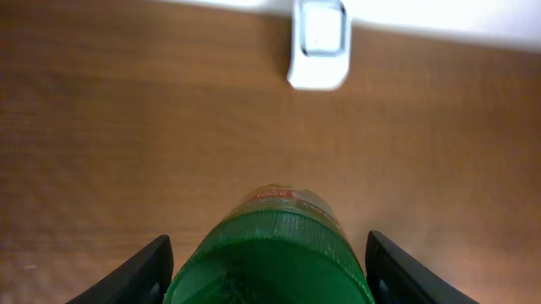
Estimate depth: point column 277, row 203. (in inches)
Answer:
3.8 in.
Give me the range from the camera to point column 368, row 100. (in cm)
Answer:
About 50.2 cm from the camera.
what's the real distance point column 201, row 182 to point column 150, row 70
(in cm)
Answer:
Roughly 20.3 cm.
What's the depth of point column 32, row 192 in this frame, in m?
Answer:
Depth: 0.391 m.
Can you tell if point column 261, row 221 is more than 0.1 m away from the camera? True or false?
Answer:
false
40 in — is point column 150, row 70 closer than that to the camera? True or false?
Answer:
true
